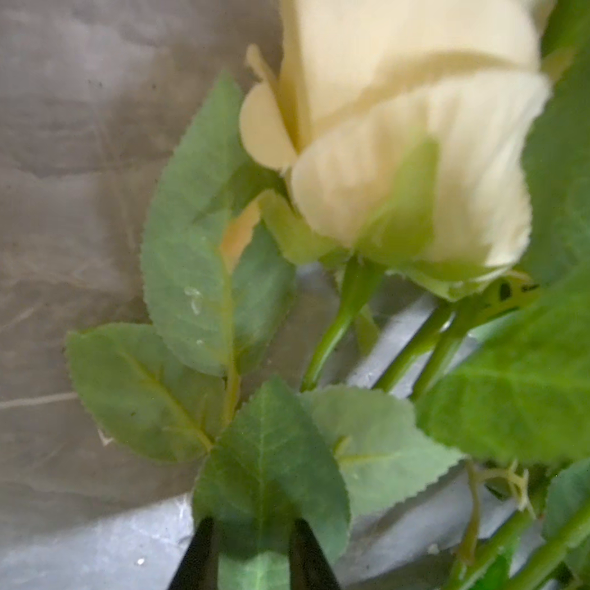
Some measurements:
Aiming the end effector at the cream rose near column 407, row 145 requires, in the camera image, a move up.
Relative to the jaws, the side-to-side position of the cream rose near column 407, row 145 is 0.025m to the right.
